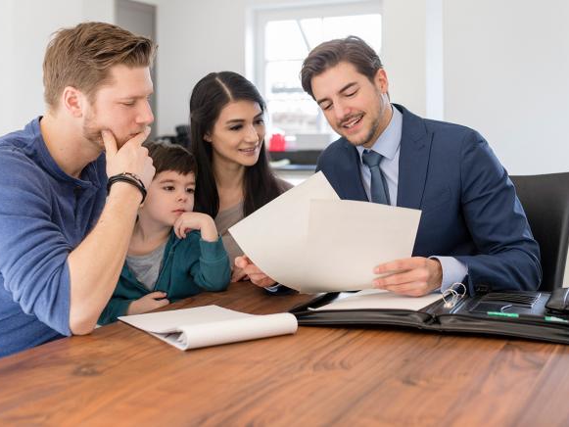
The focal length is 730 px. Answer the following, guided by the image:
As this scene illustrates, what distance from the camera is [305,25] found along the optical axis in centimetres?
576

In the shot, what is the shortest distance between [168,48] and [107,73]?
4.86m

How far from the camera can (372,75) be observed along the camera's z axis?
1.90 m

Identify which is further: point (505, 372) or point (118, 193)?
point (118, 193)

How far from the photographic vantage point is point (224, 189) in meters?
2.22

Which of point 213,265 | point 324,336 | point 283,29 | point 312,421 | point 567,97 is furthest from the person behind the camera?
point 283,29

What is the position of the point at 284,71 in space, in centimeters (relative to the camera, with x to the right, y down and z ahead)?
(0, -114, 591)

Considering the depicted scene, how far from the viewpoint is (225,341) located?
1.15 m

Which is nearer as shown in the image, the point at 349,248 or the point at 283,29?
the point at 349,248

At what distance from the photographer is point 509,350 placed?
1.11 metres

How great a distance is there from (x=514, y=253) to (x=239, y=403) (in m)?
0.98

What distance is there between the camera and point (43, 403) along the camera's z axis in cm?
88

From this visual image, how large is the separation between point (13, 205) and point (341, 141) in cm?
104

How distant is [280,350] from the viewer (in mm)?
1124

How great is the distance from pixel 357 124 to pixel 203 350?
927 millimetres

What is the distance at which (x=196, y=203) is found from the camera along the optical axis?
2.12 m

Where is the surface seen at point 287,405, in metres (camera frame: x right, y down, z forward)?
(0.00, 0.23, 0.87)

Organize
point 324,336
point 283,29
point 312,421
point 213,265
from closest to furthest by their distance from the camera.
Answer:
point 312,421 < point 324,336 < point 213,265 < point 283,29

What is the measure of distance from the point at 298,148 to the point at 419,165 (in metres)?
3.84

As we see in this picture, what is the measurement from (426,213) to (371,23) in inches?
157

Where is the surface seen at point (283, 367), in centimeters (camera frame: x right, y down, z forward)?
(0, 22, 103)

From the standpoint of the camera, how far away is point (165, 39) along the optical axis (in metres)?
6.10
